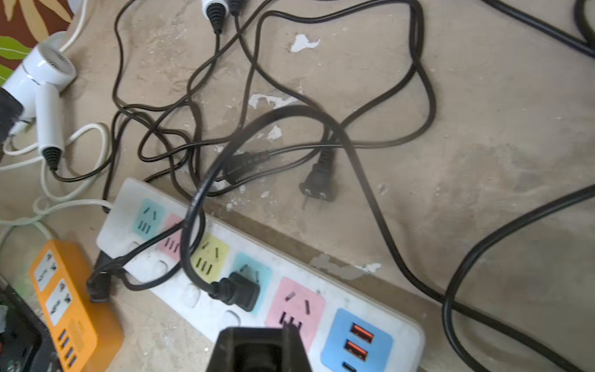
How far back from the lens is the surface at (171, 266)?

That's 24.5 cm.

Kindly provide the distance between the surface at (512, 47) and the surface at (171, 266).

They're about 31.3 cm apart.

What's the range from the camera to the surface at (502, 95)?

The depth is 23.3 cm.

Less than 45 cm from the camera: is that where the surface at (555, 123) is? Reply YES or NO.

YES

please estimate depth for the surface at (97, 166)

Maybe 35.8 cm.

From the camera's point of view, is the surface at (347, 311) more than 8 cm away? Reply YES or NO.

YES

